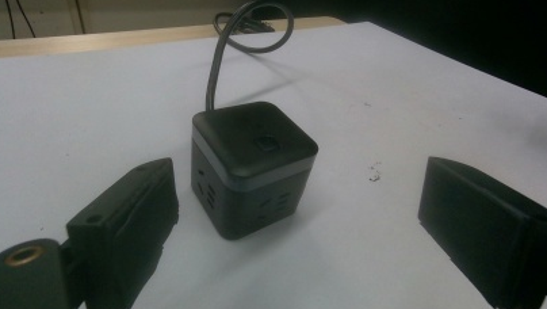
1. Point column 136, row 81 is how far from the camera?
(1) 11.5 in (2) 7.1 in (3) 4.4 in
1
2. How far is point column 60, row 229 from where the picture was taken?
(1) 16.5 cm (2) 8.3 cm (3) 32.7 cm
1
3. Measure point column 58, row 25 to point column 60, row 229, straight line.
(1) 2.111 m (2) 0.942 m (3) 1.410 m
3
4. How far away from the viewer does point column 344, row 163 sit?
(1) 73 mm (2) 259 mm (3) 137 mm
2
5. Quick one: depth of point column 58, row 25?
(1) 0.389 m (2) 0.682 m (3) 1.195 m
3
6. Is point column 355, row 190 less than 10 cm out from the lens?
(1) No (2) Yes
1
